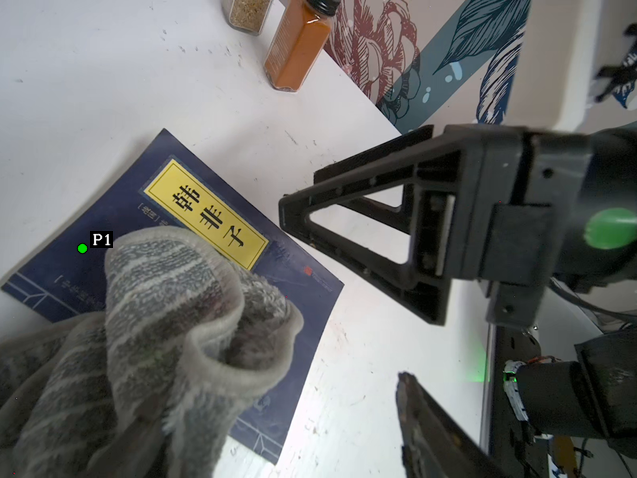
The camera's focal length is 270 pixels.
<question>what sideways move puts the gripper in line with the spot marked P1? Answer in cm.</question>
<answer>left: 12.8</answer>
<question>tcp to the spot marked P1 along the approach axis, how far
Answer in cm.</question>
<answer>8.1</answer>
